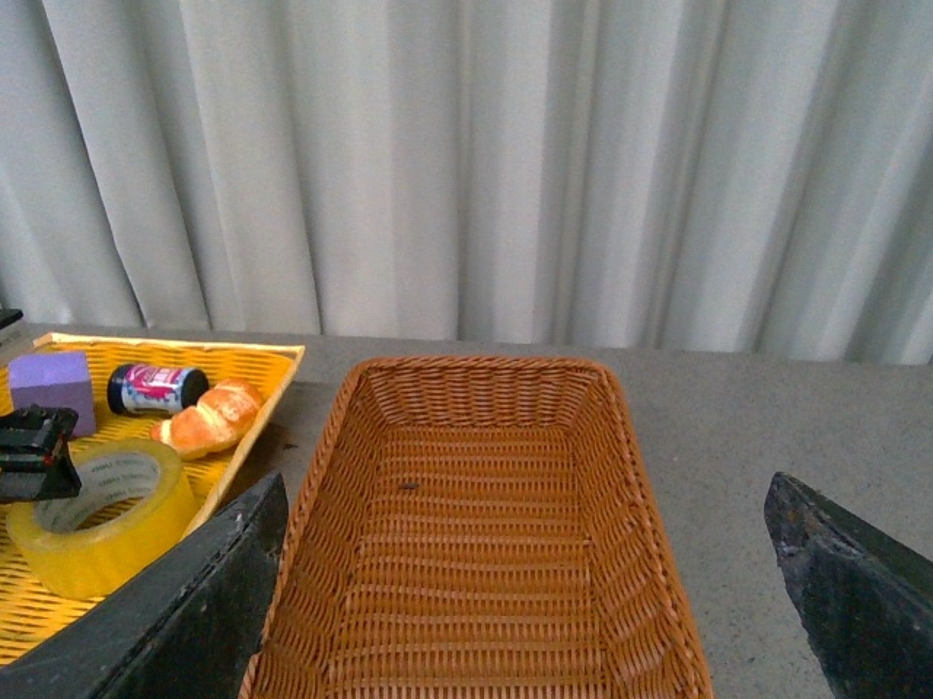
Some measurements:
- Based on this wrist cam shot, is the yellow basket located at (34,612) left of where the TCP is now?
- Yes.
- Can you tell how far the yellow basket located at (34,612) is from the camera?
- 38.6 cm from the camera.
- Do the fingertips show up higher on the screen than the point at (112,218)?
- No.
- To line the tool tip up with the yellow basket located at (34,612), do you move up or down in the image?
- The answer is down.
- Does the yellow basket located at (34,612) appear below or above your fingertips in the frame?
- In the frame, the yellow basket located at (34,612) is below the fingertips.
